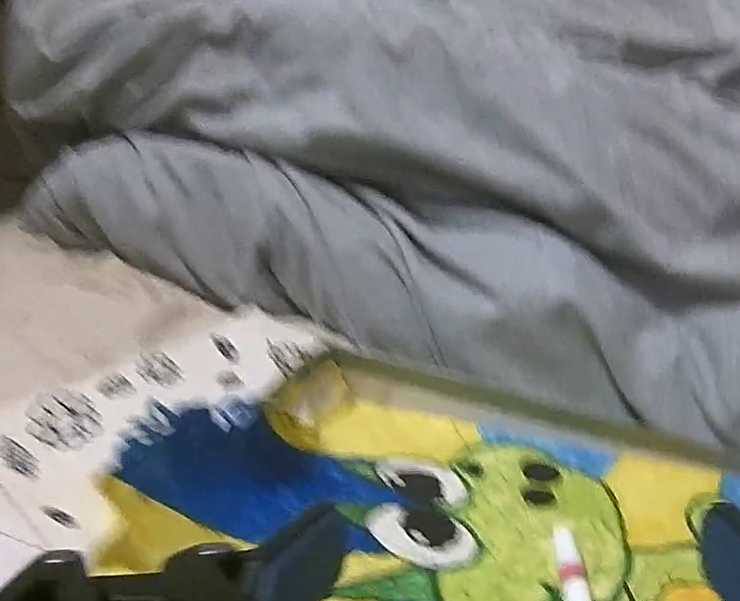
Which of the spot at (173, 291) and the spot at (389, 378) is at the greater distance from the camera? Reply in plain English.
Answer:
Between the spot at (173, 291) and the spot at (389, 378), the object deeper in the scene is the spot at (173, 291).
Is the spot at (575, 474) or the spot at (185, 150) the nearer one? Reply in plain English.
Answer:
Of the spot at (575, 474) and the spot at (185, 150), the shallower in depth is the spot at (575, 474).
Of the spot at (115, 473) and the spot at (26, 47), which lies nearer to the camera? Reply in plain English.
Answer:
Of the spot at (115, 473) and the spot at (26, 47), the camera is closer to the spot at (115, 473).
Work out how far the spot at (368, 22) is from the camera's viewpoint. Measure in m. Reply in plain English.
Answer:
The camera is separated from the spot at (368, 22) by 0.531 m.
